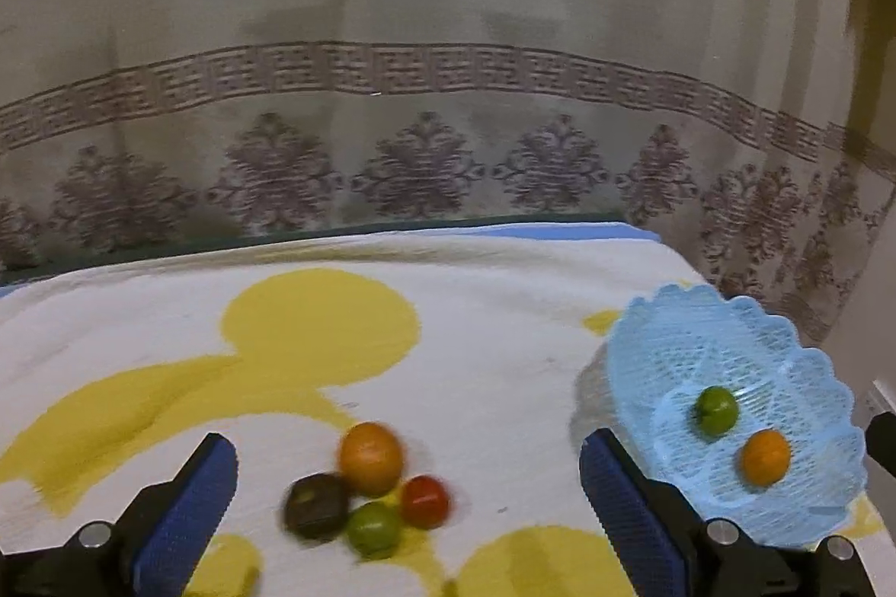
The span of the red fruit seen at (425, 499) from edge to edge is 27 mm.
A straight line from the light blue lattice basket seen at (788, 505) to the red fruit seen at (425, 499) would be 241 mm long.
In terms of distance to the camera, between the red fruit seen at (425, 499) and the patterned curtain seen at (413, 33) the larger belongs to the patterned curtain.
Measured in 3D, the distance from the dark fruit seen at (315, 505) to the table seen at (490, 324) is 197 mm.
